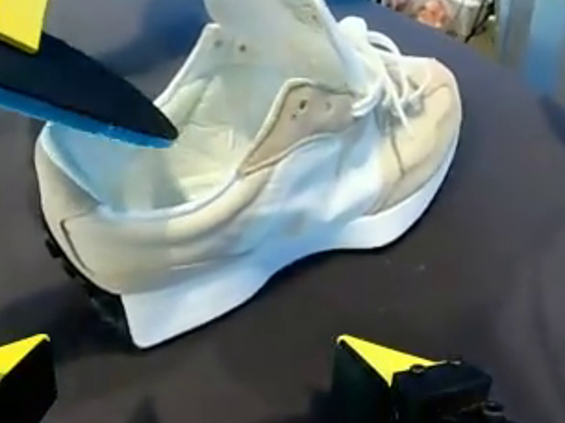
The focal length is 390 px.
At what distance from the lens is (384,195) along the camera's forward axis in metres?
0.22

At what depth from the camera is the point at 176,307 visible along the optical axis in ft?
0.63

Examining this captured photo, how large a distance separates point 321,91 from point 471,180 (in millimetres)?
171

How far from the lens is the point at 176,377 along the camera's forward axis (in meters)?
0.19

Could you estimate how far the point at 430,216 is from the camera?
254 millimetres

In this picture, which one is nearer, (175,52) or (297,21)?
(297,21)

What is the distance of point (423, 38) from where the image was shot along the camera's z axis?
0.42 meters

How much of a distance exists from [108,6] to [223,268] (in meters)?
0.64

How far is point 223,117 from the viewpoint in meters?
0.22

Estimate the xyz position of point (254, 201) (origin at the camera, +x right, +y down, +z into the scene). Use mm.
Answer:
(-12, -4, 165)

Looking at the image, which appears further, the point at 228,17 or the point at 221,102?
the point at 221,102

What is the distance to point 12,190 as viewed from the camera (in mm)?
292

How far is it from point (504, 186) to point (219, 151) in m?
0.21

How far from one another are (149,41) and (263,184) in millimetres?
401

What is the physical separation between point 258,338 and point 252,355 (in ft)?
0.03

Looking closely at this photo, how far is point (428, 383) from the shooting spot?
80 millimetres

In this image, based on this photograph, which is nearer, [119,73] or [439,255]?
[439,255]

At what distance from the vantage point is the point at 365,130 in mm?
202

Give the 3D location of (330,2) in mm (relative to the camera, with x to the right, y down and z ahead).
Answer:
(81, -289, 496)

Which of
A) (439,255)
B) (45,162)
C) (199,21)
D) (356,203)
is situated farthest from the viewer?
(199,21)

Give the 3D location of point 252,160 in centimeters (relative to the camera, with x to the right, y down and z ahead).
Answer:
(-1.2, -2.0, 15.7)

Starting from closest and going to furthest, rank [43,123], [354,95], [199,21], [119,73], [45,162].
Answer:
1. [45,162]
2. [354,95]
3. [43,123]
4. [119,73]
5. [199,21]

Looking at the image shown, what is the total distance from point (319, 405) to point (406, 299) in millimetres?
78
